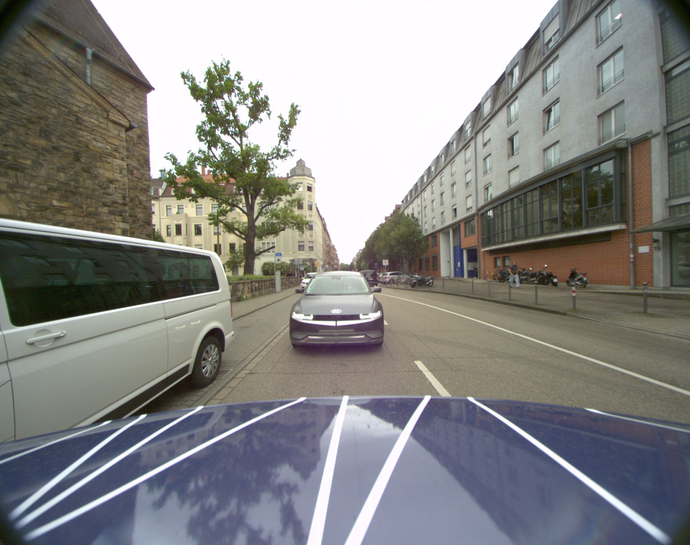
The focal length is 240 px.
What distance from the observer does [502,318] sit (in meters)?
8.44

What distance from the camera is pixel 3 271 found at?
4.69ft

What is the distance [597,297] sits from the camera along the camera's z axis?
1106 centimetres

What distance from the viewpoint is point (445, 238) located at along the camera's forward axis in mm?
36105

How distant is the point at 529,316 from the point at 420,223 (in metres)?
38.8

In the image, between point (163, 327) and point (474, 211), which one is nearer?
point (163, 327)

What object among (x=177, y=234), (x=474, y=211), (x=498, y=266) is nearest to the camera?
(x=498, y=266)

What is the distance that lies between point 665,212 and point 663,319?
7.57m

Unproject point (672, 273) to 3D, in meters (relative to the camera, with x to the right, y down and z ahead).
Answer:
(14.69, -0.06, 10.90)

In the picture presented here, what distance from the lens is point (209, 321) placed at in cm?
346

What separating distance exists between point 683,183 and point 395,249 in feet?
110

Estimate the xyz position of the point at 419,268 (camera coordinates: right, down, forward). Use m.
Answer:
(14.13, -1.34, 46.61)

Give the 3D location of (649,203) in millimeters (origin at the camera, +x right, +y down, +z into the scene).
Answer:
(14059, -3308, 11234)

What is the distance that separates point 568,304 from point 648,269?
17.1 ft

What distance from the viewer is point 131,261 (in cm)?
242

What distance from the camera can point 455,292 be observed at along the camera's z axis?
16.9 meters

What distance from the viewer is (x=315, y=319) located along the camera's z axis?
14.5 feet

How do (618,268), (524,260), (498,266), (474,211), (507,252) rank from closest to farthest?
(618,268)
(524,260)
(507,252)
(498,266)
(474,211)

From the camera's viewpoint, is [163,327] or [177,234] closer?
[163,327]

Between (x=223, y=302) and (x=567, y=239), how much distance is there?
19.9 m

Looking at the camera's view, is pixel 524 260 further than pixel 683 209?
Yes

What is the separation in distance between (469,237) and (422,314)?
2187 cm

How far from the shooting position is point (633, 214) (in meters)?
11.9
